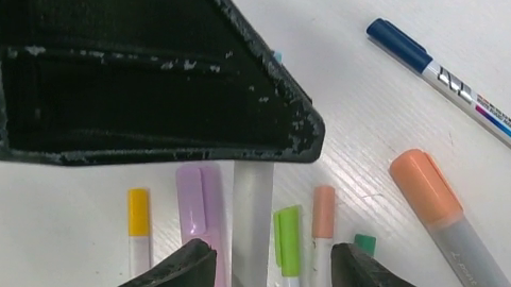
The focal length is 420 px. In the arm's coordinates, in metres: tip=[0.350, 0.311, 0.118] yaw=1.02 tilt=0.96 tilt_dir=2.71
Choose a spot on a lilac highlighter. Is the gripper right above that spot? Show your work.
Lilac highlighter: pixel (191, 202)
Where the gripper would land: (271, 250)
Gap right in the picture ≈ -0.065 m
Gap up in the picture ≈ 0.024 m
Picture right, in the arm's axes = (cos(yaw), sin(yaw)) = (cos(1.02), sin(1.02)) = (0.523, 0.852)
Picture up, in the arm's axes = (-sin(yaw), cos(yaw)) = (-0.852, 0.523)
Move = gap right × picture right + gap up × picture up = -0.065 × (0.523, 0.852) + 0.024 × (-0.852, 0.523) = (-0.054, -0.043) m
Goal = tip + move = (0.350, 0.311) + (-0.054, -0.043) = (0.296, 0.268) m
Length of the move = √((-0.054)² + (-0.043)²) = 0.069 m
Lined up (within 0.02 m)? 0.069 ≥ 0.02, so no
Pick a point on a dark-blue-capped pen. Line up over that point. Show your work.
Dark-blue-capped pen: pixel (466, 95)
Where the gripper would land: (271, 250)
Gap right in the picture ≈ 0.094 m
Gap up in the picture ≈ 0.084 m
Picture right, in the arm's axes = (cos(yaw), sin(yaw)) = (cos(1.02), sin(1.02)) = (0.523, 0.852)
Picture up, in the arm's axes = (-sin(yaw), cos(yaw)) = (-0.852, 0.523)
Move = gap right × picture right + gap up × picture up = 0.094 × (0.523, 0.852) + 0.084 × (-0.852, 0.523) = (-0.022, 0.124) m
Goal = tip + move = (0.350, 0.311) + (-0.022, 0.124) = (0.328, 0.435) m
Length of the move = √((-0.022)² + 0.124²) = 0.126 m
Lined up before moving (within 0.02 m)? 0.126 ≥ 0.02, so no
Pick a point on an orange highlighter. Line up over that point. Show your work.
Orange highlighter: pixel (452, 234)
Where the gripper would land: (271, 250)
Gap right in the picture ≈ 0.082 m
Gap up in the picture ≈ 0.006 m
Picture right, in the arm's axes = (cos(yaw), sin(yaw)) = (cos(1.02), sin(1.02)) = (0.523, 0.852)
Picture up, in the arm's axes = (-sin(yaw), cos(yaw)) = (-0.852, 0.523)
Move = gap right × picture right + gap up × picture up = 0.082 × (0.523, 0.852) + 0.006 × (-0.852, 0.523) = (0.038, 0.073) m
Goal = tip + move = (0.350, 0.311) + (0.038, 0.073) = (0.388, 0.384) m
Length of the move = √(0.038² + 0.073²) = 0.082 m
Lined up before moving (within 0.02 m)? 0.082 ≥ 0.02, so no
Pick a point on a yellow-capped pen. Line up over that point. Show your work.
Yellow-capped pen: pixel (138, 229)
Where the gripper would land: (271, 250)
Gap right in the picture ≈ -0.105 m
Gap up in the picture ≈ 0.009 m
Picture right, in the arm's axes = (cos(yaw), sin(yaw)) = (cos(1.02), sin(1.02)) = (0.523, 0.852)
Picture up, in the arm's axes = (-sin(yaw), cos(yaw)) = (-0.852, 0.523)
Move = gap right × picture right + gap up × picture up = -0.105 × (0.523, 0.852) + 0.009 × (-0.852, 0.523) = (-0.063, -0.085) m
Goal = tip + move = (0.350, 0.311) + (-0.063, -0.085) = (0.287, 0.226) m
Length of the move = √((-0.063)² + (-0.085)²) = 0.106 m
Lined up before moving (within 0.02 m)? 0.106 ≥ 0.02, so no
